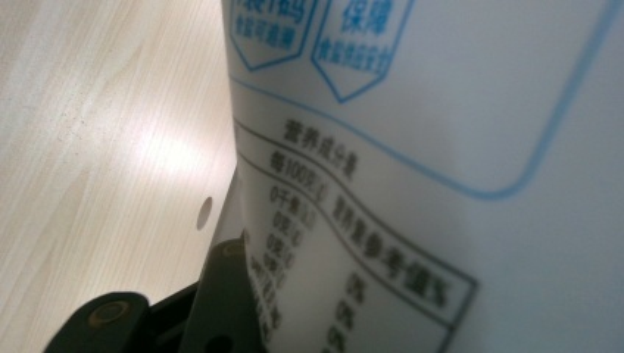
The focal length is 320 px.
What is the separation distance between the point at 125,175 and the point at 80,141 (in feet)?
0.188

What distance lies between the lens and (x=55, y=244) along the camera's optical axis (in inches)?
7.14

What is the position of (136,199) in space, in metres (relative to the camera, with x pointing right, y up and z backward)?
(-0.140, -0.018, -0.255)

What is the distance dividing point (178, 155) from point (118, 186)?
91 mm

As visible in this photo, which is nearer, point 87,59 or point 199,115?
point 87,59

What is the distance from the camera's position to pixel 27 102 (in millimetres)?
142

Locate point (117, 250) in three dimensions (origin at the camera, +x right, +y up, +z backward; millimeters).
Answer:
(-151, -58, -247)

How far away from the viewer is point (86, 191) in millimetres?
195

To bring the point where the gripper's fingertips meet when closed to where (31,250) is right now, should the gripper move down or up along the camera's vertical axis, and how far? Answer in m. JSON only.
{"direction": "down", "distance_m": 0.032}

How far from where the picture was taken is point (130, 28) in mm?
195

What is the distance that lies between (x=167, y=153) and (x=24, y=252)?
0.139 m

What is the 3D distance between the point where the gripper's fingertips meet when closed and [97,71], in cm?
15.9

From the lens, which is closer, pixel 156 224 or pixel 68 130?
pixel 68 130

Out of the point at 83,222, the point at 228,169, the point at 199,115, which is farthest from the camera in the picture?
the point at 228,169

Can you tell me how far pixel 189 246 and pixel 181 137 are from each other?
0.562 feet

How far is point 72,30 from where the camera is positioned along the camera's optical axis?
156 millimetres

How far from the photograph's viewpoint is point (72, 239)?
0.195 metres

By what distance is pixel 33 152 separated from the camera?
151 mm

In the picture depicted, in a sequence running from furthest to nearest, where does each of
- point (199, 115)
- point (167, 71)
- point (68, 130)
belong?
point (199, 115)
point (167, 71)
point (68, 130)

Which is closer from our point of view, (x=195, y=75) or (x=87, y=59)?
(x=87, y=59)

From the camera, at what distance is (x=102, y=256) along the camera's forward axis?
0.229m

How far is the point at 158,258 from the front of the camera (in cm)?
32.8

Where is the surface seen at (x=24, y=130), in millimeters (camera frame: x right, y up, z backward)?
(-130, 21, -144)

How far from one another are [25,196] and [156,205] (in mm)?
141

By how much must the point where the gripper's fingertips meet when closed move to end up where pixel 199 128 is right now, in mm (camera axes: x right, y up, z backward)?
(-130, 58, -233)

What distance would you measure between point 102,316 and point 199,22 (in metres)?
0.274
